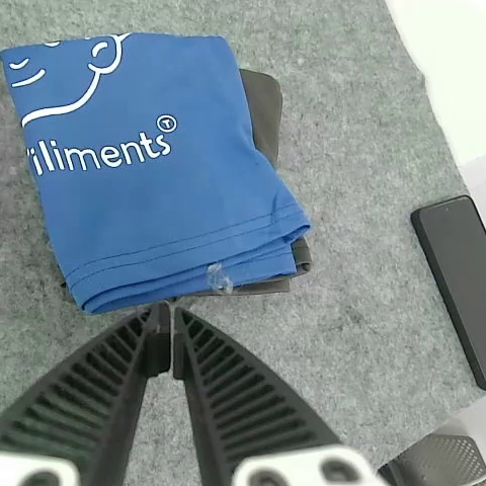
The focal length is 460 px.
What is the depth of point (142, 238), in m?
0.249
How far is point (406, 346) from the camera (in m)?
0.366
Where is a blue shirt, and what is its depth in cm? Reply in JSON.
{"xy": [142, 203], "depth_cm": 25.9}
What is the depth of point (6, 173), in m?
0.270
